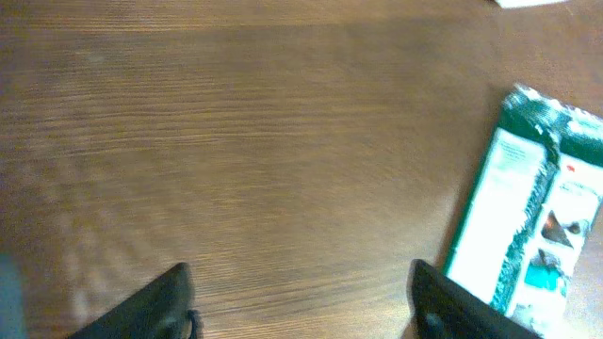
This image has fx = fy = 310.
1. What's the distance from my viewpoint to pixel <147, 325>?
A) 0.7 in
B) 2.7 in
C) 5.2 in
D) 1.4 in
B
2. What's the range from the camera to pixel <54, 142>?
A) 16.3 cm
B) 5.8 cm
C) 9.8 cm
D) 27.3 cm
D
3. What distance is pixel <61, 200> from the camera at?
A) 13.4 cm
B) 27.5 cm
B
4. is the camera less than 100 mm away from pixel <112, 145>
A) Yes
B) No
B
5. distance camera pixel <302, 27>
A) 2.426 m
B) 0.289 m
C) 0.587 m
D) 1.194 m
B
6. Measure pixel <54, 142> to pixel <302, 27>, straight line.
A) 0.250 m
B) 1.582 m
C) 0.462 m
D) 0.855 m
A
